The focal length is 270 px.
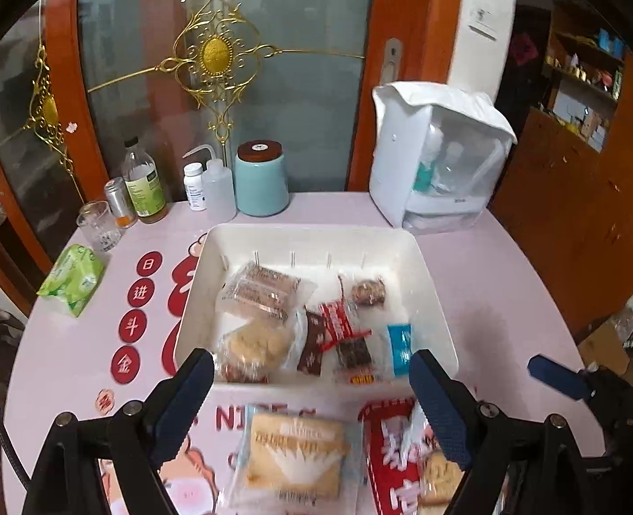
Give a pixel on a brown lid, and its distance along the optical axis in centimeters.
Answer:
(260, 153), 48.0 centimeters

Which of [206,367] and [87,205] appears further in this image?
[87,205]

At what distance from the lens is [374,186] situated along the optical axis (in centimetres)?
56.6

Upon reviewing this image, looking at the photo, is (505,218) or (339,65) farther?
(505,218)

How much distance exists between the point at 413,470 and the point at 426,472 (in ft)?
0.083

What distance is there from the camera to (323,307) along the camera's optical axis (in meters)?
0.392

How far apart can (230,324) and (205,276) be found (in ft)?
0.262

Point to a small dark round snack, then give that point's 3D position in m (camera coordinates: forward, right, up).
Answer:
[369,291], at (0.403, 0.079, -0.051)

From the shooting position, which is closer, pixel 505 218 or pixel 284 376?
pixel 284 376

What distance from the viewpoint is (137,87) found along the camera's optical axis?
0.394 meters

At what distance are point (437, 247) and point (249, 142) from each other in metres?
0.439

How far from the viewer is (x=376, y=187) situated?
0.558m

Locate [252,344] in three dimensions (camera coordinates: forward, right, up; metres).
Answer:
(0.303, -0.076, -0.102)

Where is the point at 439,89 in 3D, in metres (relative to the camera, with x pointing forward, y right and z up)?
(0.369, 0.211, 0.291)

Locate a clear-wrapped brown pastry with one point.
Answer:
(261,291)

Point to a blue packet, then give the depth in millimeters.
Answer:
(400, 347), 352 millimeters

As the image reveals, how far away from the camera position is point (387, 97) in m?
0.443

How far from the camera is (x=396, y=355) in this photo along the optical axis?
34.6 cm

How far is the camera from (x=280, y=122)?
541mm

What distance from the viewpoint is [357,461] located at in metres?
0.254

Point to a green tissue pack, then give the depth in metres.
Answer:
(73, 285), 0.349 metres

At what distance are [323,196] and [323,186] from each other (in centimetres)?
6.8

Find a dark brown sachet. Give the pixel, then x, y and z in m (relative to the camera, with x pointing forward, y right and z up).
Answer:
(312, 347), at (0.337, -0.004, -0.115)
